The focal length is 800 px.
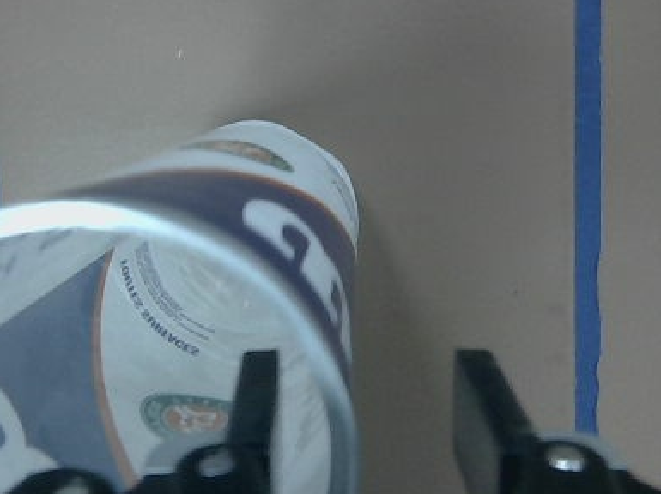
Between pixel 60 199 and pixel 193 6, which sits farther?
pixel 193 6

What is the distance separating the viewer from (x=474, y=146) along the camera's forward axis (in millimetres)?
309

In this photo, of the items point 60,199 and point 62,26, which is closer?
point 60,199

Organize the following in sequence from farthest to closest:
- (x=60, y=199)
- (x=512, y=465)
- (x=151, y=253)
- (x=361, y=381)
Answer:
(x=361, y=381) > (x=151, y=253) > (x=60, y=199) > (x=512, y=465)

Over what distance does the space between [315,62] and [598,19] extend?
0.352 ft

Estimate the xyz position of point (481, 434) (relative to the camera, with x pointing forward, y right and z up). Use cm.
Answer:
(13.4, 2.5, -3.1)

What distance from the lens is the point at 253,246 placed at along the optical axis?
0.153 metres

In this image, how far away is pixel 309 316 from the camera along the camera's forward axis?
0.153 metres

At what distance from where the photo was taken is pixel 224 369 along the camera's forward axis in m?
0.259

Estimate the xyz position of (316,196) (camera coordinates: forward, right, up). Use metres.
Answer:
(0.212, -0.004, 0.013)

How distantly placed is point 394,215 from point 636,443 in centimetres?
13.0

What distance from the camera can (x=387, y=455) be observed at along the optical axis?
0.330m

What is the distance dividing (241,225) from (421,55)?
0.170 metres

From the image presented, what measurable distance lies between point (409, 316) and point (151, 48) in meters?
0.147

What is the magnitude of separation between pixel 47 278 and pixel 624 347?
0.722 feet

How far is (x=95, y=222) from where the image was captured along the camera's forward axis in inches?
6.16

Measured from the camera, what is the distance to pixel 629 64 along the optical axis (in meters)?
0.300

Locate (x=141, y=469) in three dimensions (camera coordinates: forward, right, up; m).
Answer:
(0.214, -0.050, -0.059)

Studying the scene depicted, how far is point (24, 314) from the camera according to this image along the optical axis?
192mm

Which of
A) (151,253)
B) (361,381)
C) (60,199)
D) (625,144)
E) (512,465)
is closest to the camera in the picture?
(512,465)

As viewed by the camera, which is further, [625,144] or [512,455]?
[625,144]

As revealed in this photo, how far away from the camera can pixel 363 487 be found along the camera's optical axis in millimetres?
333

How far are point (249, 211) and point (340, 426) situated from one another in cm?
4.7
